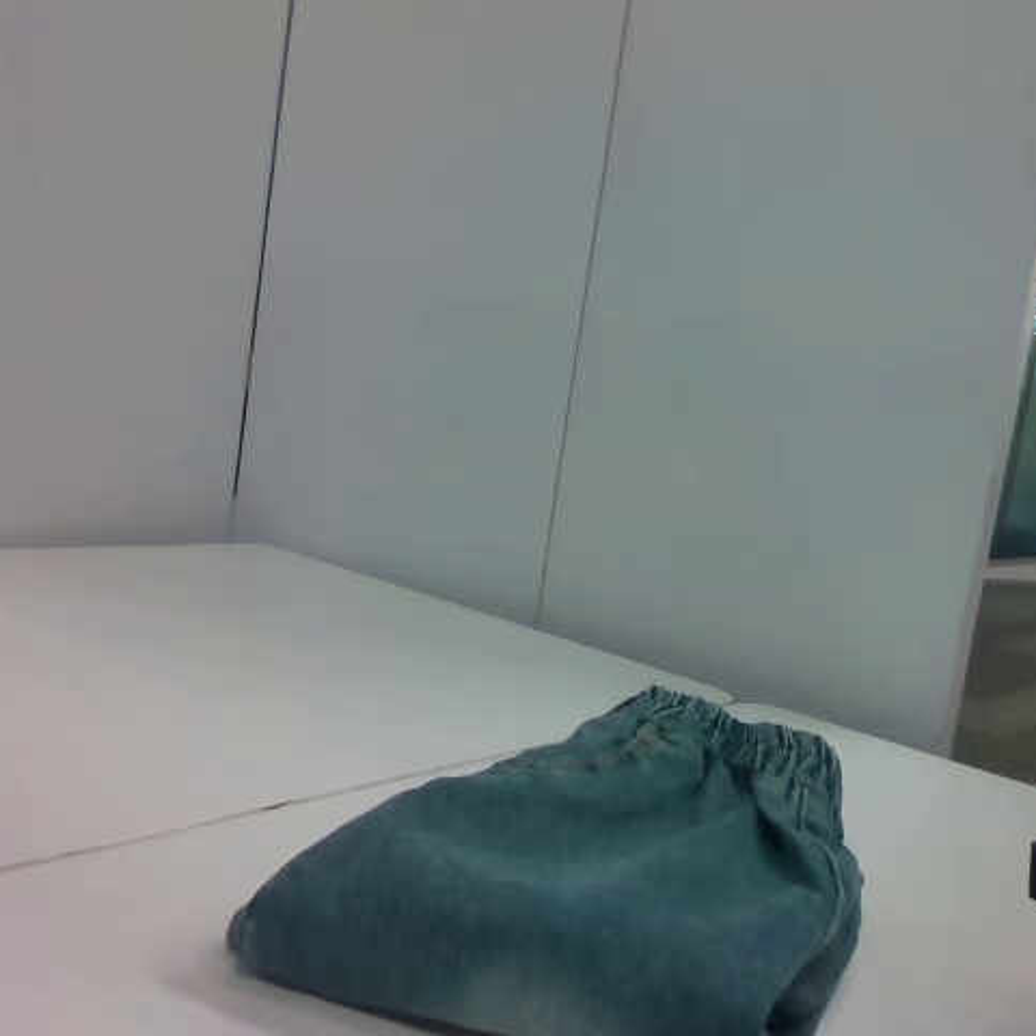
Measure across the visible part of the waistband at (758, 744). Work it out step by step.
Actual size ≈ 10.6 cm
Edges: (629, 701), (838, 771)
Size in pixels = √((838 - 629)² + (771 - 701)²) = 220 px
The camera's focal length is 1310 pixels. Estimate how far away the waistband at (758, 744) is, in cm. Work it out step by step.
Depth = focal length · actual size / size in pixels = 1310 · 10.6 / 220 = 63.1 cm
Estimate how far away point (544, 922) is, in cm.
46.0
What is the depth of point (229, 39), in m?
1.278
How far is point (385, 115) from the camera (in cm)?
132.1
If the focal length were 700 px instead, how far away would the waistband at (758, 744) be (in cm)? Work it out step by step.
Depth = focal length · actual size / size in pixels = 700 · 10.6 / 220 = 33.7 cm
